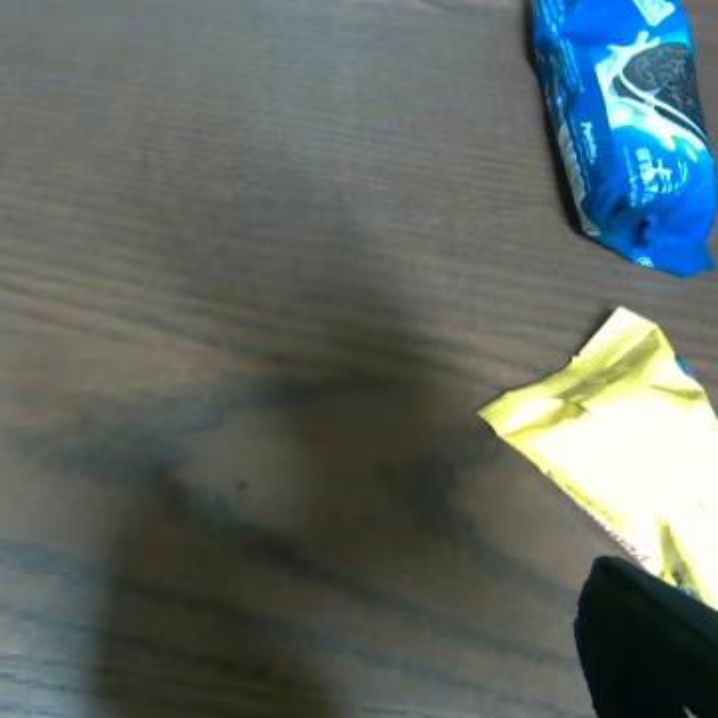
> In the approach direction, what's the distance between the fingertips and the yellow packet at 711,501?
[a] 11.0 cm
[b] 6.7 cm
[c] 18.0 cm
b
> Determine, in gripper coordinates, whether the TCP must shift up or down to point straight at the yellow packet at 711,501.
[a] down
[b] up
a
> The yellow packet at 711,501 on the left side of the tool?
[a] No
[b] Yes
a
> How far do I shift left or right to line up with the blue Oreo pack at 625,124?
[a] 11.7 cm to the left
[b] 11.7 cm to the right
b
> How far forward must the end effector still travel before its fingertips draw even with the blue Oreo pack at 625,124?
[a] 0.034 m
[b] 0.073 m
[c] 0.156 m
c
